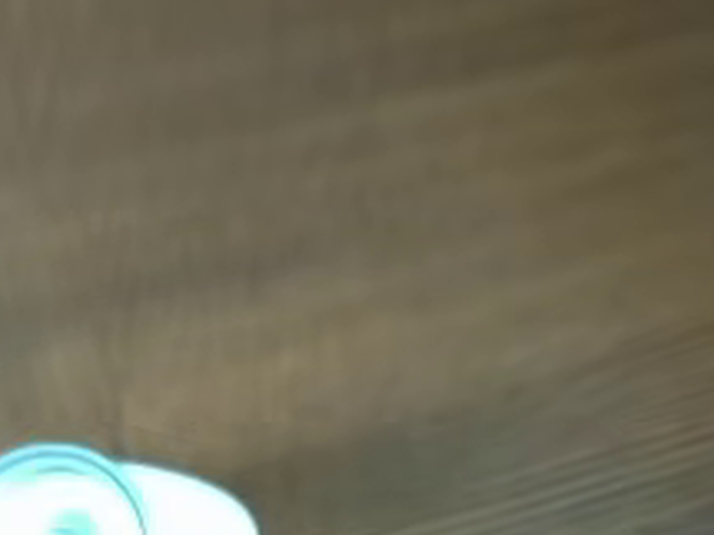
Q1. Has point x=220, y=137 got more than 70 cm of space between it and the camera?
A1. nope

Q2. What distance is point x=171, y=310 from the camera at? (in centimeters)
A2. 29.2 cm

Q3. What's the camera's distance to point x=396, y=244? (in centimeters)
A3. 30.6 cm

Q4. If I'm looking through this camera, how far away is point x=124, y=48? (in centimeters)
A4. 30.9 cm

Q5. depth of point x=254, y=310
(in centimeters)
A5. 29.5 cm

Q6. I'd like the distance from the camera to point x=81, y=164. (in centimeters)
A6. 29.9 cm

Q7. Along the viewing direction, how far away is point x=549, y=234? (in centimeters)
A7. 31.4 cm

